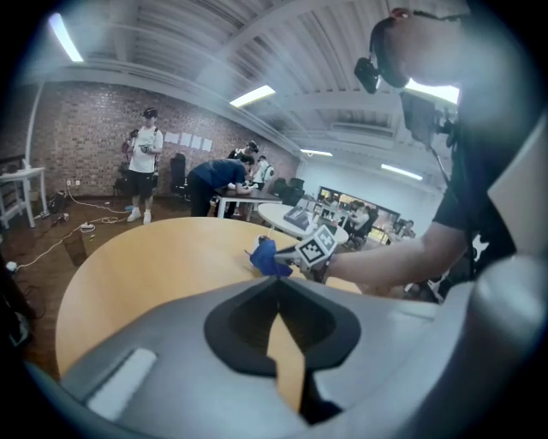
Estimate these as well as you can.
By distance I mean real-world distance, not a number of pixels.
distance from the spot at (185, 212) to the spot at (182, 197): 76 centimetres
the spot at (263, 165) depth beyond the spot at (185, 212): 81 centimetres
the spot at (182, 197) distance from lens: 279 centimetres
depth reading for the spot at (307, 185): 507 centimetres
